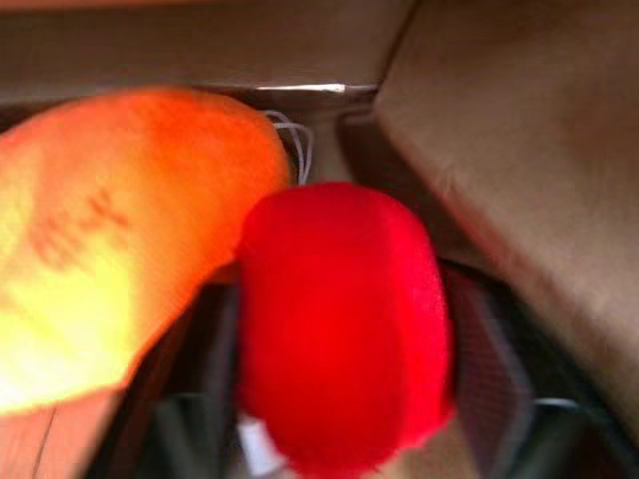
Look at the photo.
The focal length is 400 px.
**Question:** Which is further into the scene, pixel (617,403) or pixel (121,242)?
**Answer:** pixel (121,242)

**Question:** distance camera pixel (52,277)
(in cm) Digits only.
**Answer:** 9.7

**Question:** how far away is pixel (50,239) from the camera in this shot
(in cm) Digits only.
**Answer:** 9.9

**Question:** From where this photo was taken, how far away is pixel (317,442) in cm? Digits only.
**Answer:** 7.3

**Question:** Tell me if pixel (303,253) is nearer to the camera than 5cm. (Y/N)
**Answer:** N

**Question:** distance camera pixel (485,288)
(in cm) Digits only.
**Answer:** 7.6

